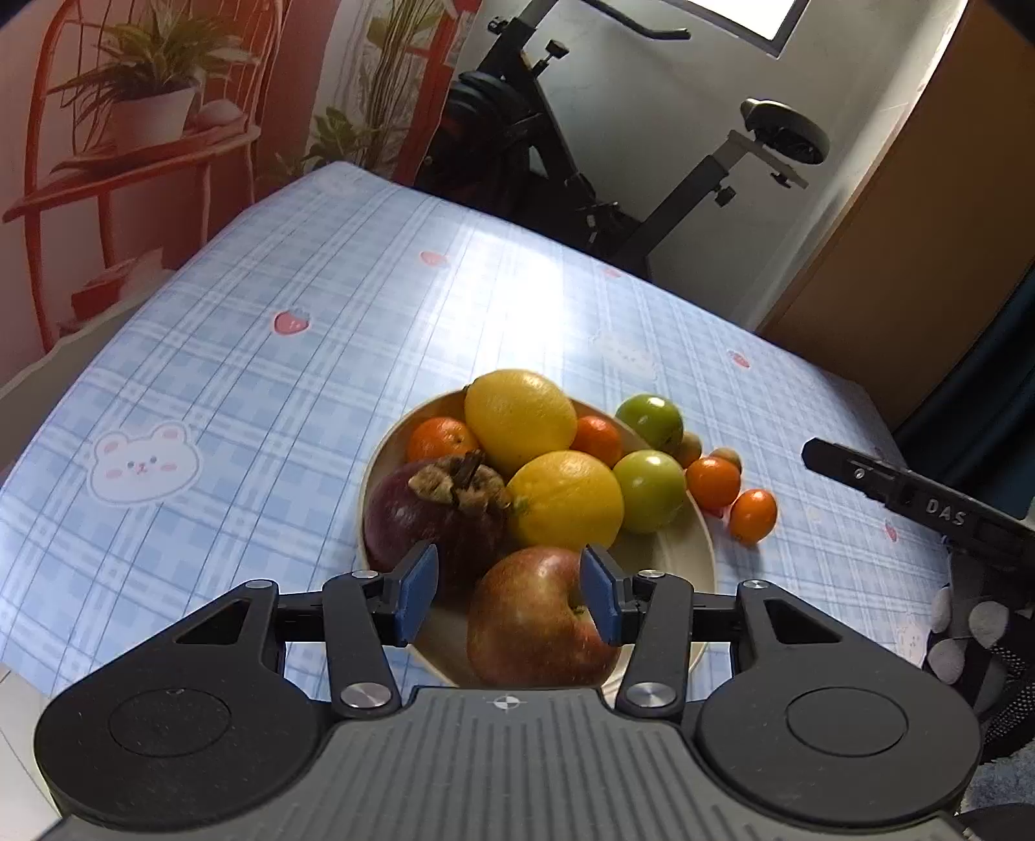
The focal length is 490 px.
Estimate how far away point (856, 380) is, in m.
0.68
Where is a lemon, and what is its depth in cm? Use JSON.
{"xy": [569, 503], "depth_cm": 20.7}
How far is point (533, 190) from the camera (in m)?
1.11
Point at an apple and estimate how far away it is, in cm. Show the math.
Location: (652, 416)
Endpoints: (630, 397), (680, 441)
Span in the image = sqrt((680 - 630)^2 + (441 - 397)^2) = 67 px
True span ≈ 4.5 cm
Distance = focal length * true span / span in the image = 490 * 4.5 / 67 = 32.9 cm
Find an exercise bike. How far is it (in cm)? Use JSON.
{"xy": [497, 115], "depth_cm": 100.1}
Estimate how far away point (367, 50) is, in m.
0.68
